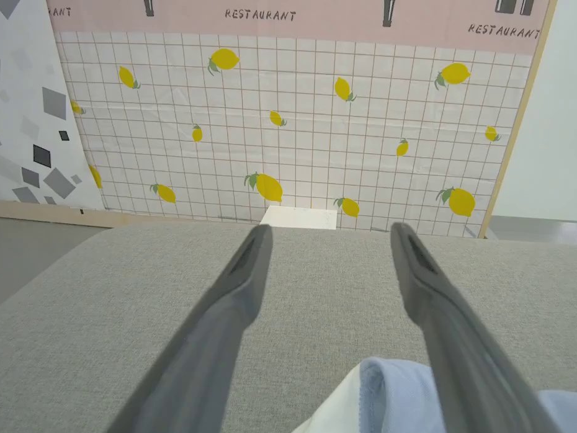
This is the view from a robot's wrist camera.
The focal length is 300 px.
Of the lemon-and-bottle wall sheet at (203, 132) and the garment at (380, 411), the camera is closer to the garment.
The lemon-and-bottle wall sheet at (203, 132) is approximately 45.9 cm in width.
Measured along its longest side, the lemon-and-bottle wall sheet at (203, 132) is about 123.6 cm.
